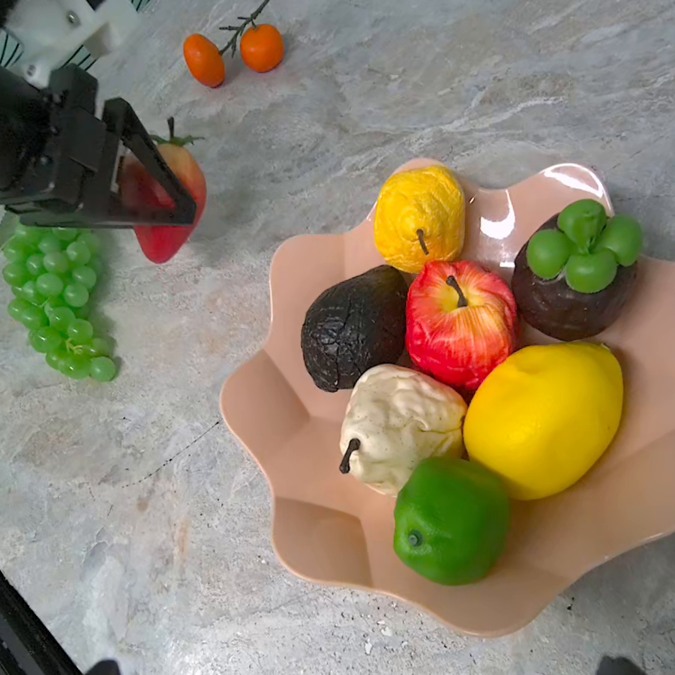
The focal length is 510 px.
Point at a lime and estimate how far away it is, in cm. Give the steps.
Location: (450, 520)
Endpoints: (394, 509), (507, 533)
Span in the image = √((507 − 394)² + (533 − 509)²) = 116 px
Real span ≈ 5.0 cm
Depth = focal length × real span ÷ span in the image = 510 × 5.0 ÷ 116 = 22.0 cm
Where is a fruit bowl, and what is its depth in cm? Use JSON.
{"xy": [658, 391], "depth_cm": 24.6}
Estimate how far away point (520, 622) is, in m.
0.203
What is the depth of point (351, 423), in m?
0.234
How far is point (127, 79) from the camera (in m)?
0.572
